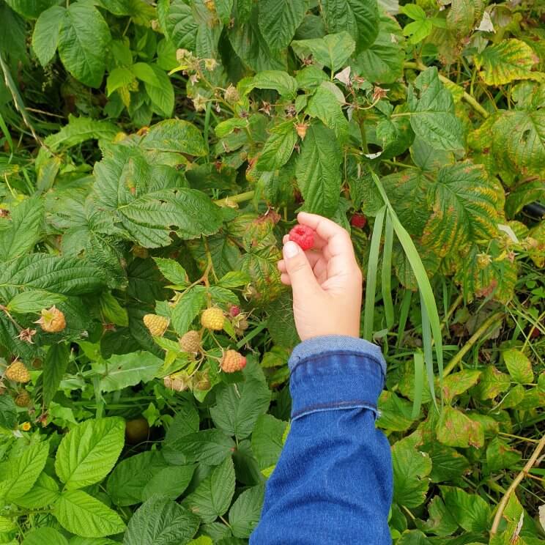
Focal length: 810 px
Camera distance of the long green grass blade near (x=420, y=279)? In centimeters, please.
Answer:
85.7
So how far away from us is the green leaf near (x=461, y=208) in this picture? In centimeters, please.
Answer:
94.3
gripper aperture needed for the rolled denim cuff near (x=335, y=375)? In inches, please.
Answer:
3.6
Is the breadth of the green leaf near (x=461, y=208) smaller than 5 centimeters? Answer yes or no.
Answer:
no
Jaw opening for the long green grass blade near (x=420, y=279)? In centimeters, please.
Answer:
1.0
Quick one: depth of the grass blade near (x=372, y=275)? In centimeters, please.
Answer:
87.2
